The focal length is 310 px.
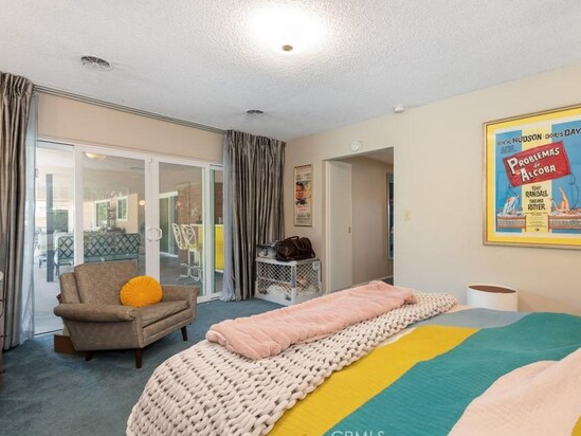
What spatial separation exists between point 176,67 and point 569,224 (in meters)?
3.60

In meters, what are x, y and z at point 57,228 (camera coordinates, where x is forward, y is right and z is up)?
(3.36, -2.49, -0.11)

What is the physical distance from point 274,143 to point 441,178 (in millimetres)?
2642

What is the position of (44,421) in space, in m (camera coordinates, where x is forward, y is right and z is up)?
(1.81, -1.42, -1.18)

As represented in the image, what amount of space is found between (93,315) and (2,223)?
1.35 m

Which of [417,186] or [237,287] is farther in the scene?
[237,287]

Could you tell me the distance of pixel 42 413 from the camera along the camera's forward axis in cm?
189

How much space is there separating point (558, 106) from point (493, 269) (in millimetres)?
1550

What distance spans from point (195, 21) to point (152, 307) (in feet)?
7.38

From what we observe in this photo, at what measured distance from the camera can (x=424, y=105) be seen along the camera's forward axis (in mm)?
3408

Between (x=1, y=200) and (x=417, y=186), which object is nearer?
(x=1, y=200)

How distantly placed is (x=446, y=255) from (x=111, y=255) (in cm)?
383

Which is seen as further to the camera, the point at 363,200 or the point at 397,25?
the point at 363,200

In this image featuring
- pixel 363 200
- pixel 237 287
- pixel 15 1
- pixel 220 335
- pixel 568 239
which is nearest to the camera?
pixel 220 335

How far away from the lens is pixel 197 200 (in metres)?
4.40

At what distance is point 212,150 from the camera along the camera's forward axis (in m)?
4.46

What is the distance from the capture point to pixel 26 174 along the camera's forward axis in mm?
2944

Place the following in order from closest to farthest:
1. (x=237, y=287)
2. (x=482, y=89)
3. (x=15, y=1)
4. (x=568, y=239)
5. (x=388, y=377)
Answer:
(x=388, y=377) < (x=15, y=1) < (x=568, y=239) < (x=482, y=89) < (x=237, y=287)

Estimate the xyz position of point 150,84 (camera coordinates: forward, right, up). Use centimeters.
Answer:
(298, -133, 128)

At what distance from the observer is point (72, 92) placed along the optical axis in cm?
322

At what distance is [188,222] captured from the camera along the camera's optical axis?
14.1 ft

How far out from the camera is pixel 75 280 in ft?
8.78

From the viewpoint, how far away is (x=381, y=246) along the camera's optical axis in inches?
225
